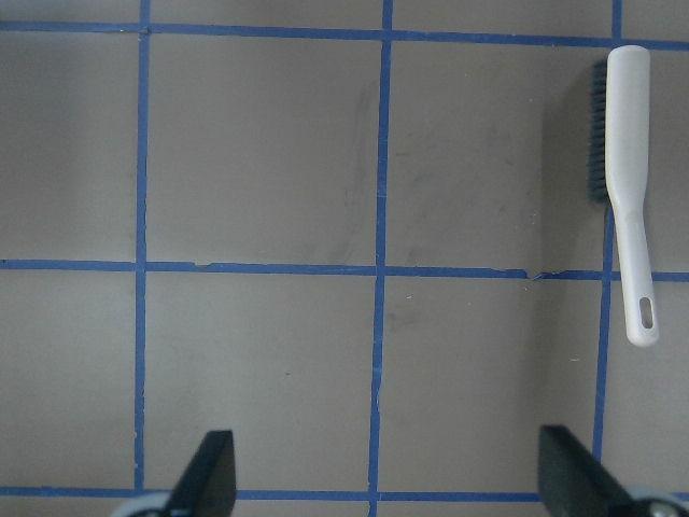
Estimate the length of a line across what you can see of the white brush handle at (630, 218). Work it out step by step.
Actual size ≈ 26.9 cm
Opposite edges: (625, 46), (634, 344)
Size in pixels = √((634 - 625)² + (344 - 46)²) = 298 px
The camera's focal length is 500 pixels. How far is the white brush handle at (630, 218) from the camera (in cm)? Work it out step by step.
Distance = focal length · actual size / size in pixels = 500 · 26.9 / 298 = 45.1 cm
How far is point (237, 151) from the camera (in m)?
0.50
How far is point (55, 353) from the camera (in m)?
0.51
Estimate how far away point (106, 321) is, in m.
0.51
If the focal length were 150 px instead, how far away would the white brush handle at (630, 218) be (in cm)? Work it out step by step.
Distance = focal length · actual size / size in pixels = 150 · 26.9 / 298 = 13.5 cm
